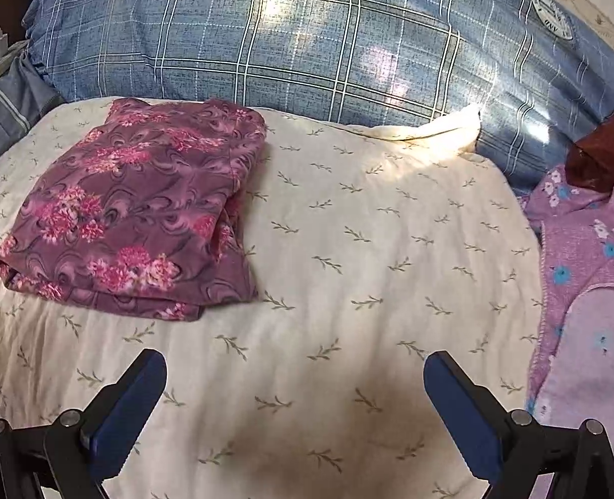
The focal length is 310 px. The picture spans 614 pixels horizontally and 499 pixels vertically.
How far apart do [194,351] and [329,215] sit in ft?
0.60

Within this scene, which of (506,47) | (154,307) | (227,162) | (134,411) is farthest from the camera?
(506,47)

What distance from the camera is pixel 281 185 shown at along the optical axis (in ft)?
1.06

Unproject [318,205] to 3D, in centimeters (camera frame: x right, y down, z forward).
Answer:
(1.2, -4.5, 31.2)

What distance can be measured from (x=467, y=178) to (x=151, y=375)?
422 mm

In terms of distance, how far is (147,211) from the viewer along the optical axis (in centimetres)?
20.6

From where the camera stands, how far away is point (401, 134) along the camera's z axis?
1.399 feet

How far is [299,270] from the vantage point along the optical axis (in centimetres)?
25.1

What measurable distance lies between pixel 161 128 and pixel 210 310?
20.3cm

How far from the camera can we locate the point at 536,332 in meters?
0.24

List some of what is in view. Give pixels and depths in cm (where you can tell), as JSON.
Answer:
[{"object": "pillow", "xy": [363, 269], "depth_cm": 26.5}, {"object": "big blue plaid cushion", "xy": [313, 28], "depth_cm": 38.9}, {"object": "lilac flowered garment", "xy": [609, 299]}]

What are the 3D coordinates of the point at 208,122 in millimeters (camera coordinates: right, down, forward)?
(-112, -147, 324)

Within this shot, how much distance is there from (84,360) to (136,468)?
0.292ft

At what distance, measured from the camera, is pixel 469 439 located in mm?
69

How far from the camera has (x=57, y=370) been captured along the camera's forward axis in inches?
6.16

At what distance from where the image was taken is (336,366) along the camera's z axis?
0.671 ft

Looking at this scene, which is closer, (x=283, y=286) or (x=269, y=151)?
(x=283, y=286)

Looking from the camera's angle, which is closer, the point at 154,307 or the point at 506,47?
the point at 154,307
